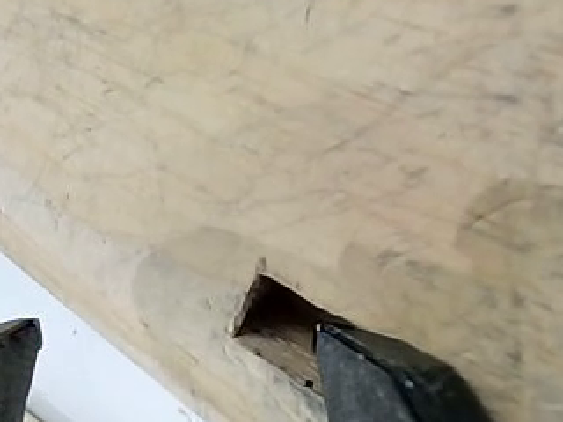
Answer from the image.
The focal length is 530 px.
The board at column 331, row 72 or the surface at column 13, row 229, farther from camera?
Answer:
The surface at column 13, row 229.
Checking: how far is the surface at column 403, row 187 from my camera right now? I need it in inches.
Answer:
3.6 inches.
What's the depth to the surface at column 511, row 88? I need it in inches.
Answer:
3.4 inches.
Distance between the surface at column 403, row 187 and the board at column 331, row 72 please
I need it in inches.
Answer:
0.9 inches.
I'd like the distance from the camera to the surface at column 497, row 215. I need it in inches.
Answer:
3.4 inches.
